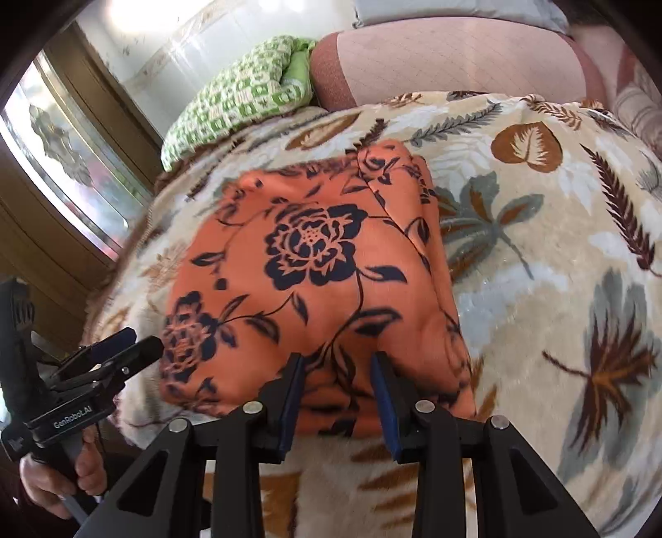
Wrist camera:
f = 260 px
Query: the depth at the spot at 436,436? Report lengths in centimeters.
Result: 6.0 centimetres.
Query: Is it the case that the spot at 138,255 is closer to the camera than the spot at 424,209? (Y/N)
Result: N.
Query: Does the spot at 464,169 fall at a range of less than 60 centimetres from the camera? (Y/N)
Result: Y.
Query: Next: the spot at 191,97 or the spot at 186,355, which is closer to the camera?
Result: The spot at 186,355.
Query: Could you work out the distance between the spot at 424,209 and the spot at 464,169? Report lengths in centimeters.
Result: 14.5 centimetres.
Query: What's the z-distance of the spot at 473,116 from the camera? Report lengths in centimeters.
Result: 28.6 centimetres.
